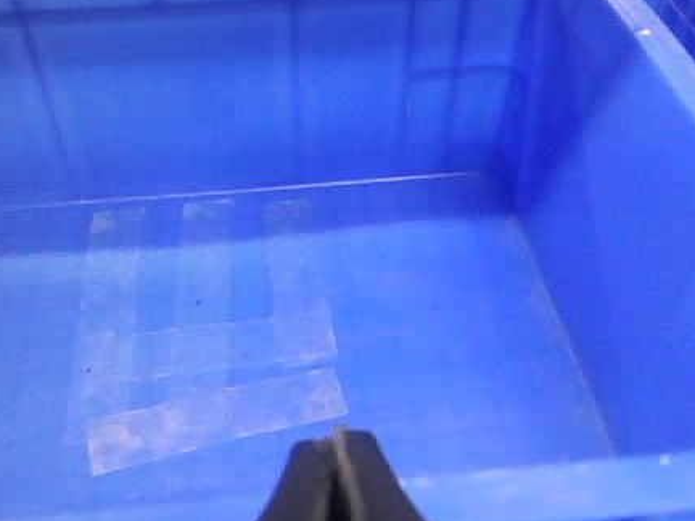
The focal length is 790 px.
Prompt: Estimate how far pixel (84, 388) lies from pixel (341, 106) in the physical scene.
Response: About 215 mm apart.

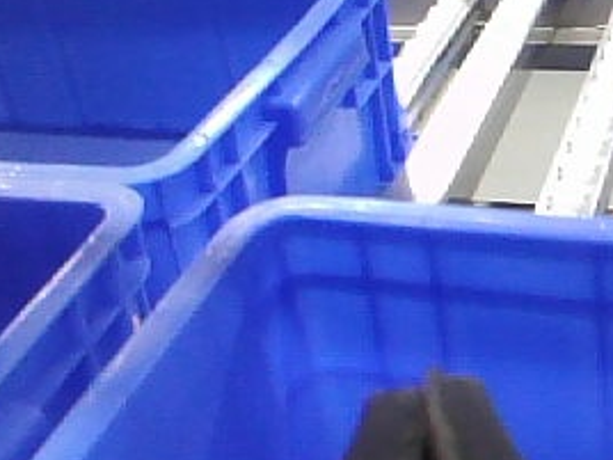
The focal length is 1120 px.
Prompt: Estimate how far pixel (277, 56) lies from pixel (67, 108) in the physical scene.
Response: About 348 mm apart.

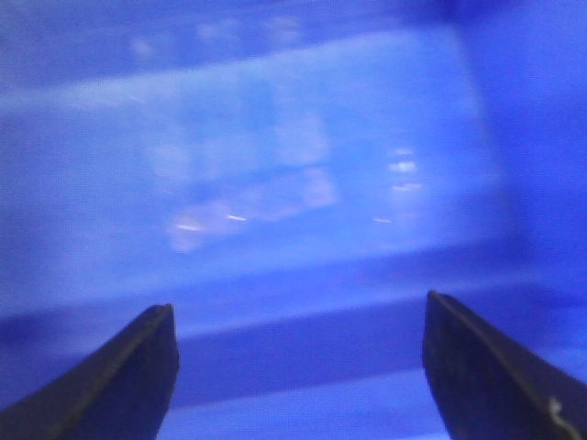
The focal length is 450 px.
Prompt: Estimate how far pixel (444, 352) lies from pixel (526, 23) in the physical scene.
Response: About 247 mm apart.

